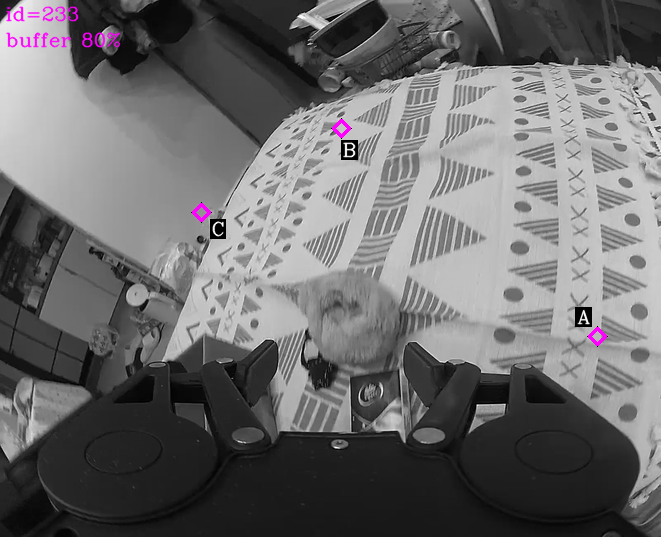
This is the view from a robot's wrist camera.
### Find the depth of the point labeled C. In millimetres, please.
1415mm

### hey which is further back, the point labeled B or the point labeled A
The point labeled B

